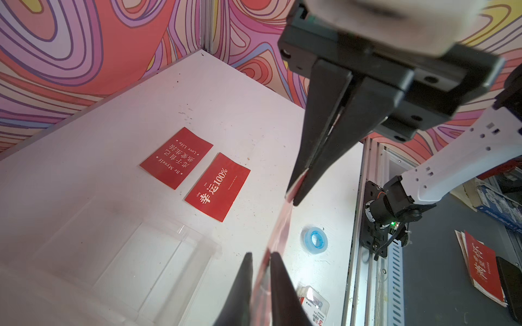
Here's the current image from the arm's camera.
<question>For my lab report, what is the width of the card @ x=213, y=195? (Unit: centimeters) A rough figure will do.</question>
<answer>Maybe 9 cm.</answer>
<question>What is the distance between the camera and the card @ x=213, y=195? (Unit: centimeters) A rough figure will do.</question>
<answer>About 42 cm from the camera.</answer>
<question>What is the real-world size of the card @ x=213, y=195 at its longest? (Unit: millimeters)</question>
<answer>140 mm end to end.</answer>
